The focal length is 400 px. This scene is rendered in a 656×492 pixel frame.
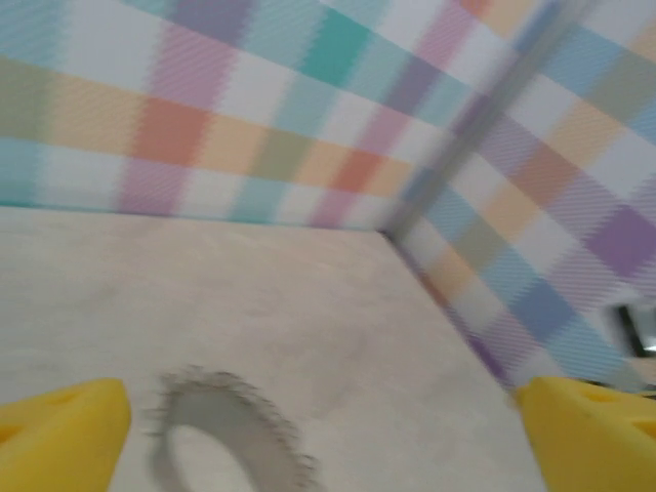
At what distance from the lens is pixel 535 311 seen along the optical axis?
0.731 metres

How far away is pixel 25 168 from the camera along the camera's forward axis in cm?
46.1

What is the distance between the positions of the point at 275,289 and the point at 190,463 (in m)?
0.273

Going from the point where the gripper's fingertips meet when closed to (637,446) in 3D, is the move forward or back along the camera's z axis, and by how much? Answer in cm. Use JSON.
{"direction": "back", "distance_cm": 3.0}

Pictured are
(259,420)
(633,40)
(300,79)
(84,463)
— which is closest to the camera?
(84,463)

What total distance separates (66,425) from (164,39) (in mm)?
464

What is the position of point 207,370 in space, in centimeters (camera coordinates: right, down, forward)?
(-12.5, 13.4, 43.7)

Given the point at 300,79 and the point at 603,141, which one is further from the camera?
the point at 603,141

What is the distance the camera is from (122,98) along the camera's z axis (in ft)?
1.507

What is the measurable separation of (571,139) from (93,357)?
779mm

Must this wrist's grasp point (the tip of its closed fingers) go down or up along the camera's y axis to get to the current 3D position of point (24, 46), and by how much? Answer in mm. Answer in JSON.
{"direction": "up", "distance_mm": 228}

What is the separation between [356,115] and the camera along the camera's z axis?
2.140 feet

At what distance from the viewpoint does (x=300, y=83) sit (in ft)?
1.835

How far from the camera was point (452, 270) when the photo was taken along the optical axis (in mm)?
857

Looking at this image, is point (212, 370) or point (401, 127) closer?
point (212, 370)

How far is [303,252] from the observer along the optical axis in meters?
0.697

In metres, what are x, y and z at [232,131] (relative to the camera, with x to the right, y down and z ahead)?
(-0.126, -0.162, 0.561)

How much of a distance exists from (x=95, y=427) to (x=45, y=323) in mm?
378

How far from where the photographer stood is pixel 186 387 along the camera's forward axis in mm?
410

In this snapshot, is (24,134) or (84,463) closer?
(84,463)

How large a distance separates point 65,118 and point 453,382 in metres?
0.641

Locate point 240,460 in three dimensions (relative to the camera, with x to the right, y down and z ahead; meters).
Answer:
(-0.078, 0.204, 0.383)

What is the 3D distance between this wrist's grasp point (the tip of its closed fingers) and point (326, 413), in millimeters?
412

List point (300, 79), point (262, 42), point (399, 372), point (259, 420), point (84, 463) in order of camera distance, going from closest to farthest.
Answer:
point (84, 463)
point (259, 420)
point (262, 42)
point (300, 79)
point (399, 372)

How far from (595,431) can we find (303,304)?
0.534m

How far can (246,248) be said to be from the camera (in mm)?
627

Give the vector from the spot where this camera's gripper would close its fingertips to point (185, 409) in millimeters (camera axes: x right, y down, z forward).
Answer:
(-135, 124, 300)
